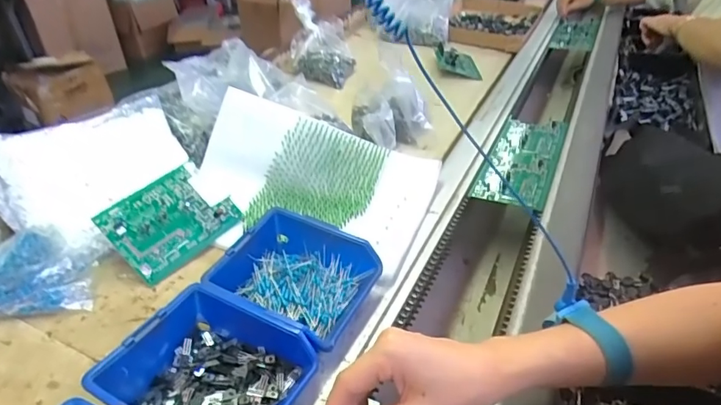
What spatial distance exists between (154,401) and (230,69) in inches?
21.45

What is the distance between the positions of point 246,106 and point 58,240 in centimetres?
26.5

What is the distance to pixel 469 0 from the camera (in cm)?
121.1

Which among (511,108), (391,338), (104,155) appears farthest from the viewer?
(511,108)

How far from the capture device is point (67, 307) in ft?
1.526

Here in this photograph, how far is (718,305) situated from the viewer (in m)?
0.341

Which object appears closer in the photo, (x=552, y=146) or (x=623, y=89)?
(x=552, y=146)

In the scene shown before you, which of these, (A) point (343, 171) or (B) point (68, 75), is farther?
(B) point (68, 75)

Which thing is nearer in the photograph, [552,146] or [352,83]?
[552,146]

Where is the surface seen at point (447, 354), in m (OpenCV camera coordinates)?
(0.058, 0.101, 0.322)

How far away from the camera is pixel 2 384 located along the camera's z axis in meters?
0.404

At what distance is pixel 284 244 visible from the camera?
0.513m

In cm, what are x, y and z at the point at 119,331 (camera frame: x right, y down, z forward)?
(-22.5, 12.1, 45.4)

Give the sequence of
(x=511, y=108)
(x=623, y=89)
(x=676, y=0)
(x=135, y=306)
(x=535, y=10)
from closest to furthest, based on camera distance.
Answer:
(x=135, y=306)
(x=511, y=108)
(x=623, y=89)
(x=676, y=0)
(x=535, y=10)

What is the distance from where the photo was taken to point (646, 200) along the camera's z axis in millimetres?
609

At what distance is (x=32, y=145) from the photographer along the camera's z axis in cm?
54.0

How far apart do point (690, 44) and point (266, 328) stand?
2.888 ft

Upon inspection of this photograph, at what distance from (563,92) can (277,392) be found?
41.44 inches

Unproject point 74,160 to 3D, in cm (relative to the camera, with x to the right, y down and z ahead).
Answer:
(-32.1, -4.8, 54.5)

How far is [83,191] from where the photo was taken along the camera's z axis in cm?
53.5

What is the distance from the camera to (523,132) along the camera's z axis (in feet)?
2.486

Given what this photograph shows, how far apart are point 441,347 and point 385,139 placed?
435 mm

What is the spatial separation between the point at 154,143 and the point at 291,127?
181 mm
